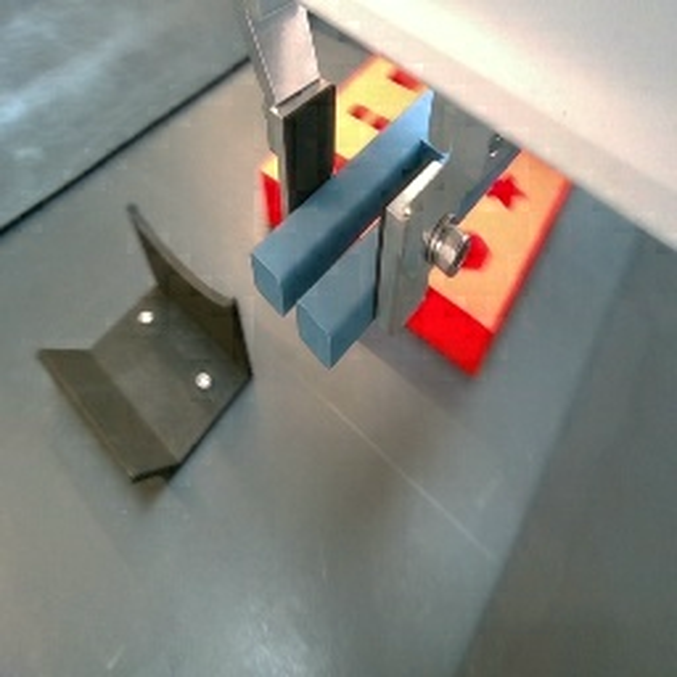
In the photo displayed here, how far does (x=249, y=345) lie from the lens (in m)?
0.351

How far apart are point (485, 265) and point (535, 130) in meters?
0.276

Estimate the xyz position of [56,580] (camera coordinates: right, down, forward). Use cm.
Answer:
(-18.0, 12.0, 26.9)

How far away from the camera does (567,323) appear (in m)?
0.358

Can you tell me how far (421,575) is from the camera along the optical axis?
0.884 ft

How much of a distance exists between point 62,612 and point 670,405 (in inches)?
16.43

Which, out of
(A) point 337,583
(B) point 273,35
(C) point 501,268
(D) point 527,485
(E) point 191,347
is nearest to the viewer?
(B) point 273,35

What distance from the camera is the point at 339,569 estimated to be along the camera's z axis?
0.889ft

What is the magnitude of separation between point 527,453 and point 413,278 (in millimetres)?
238

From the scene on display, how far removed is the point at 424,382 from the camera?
33.4cm

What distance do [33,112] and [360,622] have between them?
1.584 ft

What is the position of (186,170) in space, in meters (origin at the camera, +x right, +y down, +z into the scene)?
(-0.160, -0.140, 0.456)

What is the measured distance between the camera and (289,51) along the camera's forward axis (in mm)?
121

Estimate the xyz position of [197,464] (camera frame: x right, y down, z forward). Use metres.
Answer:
(-0.099, 0.070, 0.304)

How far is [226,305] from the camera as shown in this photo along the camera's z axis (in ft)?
0.928

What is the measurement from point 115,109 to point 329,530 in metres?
0.425

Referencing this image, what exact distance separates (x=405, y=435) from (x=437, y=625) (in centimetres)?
9.9

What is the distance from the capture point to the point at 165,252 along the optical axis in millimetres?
319

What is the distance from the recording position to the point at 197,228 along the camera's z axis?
41.6 cm

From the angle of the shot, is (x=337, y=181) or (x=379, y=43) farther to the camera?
(x=337, y=181)

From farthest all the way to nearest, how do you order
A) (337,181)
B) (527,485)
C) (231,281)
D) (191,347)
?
(231,281) > (191,347) > (527,485) > (337,181)

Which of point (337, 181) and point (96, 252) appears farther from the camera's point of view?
point (96, 252)
